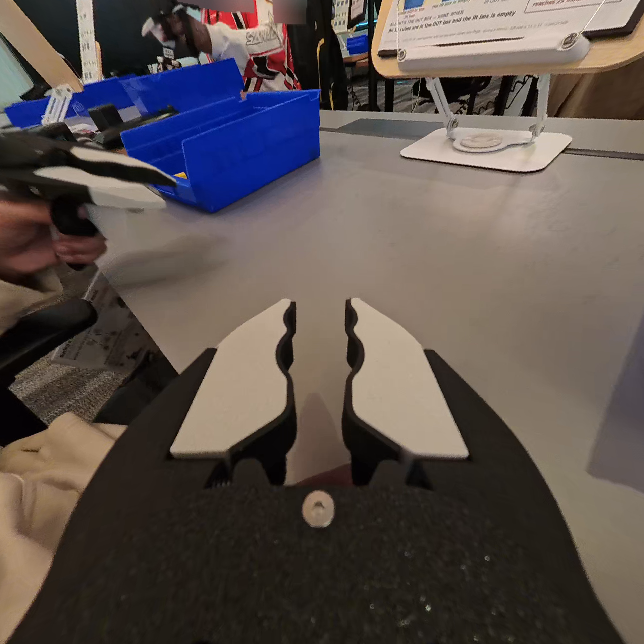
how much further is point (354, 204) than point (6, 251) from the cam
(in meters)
0.118
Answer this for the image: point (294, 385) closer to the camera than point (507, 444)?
no
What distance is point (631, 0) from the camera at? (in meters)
0.247
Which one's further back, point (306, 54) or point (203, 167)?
point (306, 54)
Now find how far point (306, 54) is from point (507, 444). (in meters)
1.800
